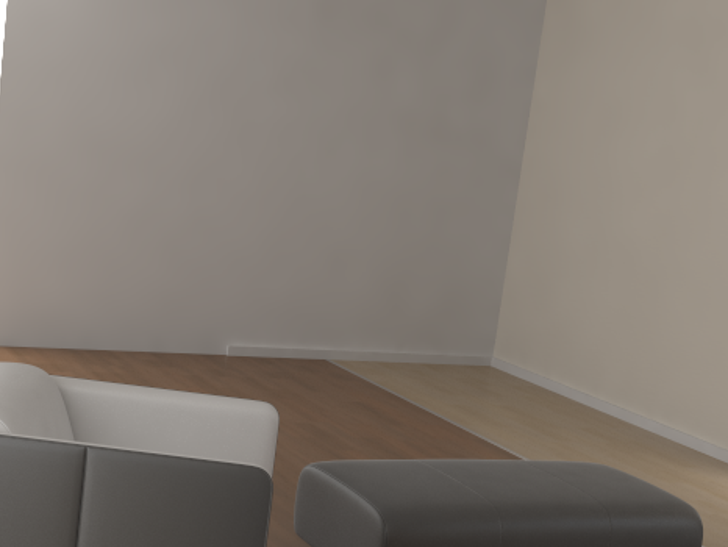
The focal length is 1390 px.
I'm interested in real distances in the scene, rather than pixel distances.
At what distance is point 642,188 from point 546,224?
930 millimetres

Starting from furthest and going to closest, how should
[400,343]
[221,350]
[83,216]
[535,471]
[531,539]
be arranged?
[400,343], [221,350], [83,216], [535,471], [531,539]

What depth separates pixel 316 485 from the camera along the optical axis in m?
4.68

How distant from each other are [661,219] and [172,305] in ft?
9.28

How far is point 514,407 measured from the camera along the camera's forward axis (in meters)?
7.90

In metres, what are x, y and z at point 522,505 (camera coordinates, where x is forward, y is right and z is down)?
(4.54, 0.52, 0.76)

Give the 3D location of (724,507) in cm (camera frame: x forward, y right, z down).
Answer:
(626, 161, 105)

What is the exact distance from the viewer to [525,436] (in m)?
7.16

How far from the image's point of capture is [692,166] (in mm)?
7611

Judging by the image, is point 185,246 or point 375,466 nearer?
point 375,466

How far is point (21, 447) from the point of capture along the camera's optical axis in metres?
3.30

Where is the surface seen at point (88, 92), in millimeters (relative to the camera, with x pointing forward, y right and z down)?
(7669, -1528, -998)

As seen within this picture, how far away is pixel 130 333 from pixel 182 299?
367 mm

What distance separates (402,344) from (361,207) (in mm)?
949

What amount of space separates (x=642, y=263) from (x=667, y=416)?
2.92ft

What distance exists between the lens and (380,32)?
8431 millimetres

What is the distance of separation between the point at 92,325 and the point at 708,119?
359cm

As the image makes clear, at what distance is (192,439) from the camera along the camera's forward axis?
403 cm

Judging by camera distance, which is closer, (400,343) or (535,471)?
(535,471)

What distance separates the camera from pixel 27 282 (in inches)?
302

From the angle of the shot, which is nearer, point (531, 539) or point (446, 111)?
point (531, 539)

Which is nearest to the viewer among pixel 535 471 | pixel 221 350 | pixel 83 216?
pixel 535 471

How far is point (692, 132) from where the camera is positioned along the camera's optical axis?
763cm
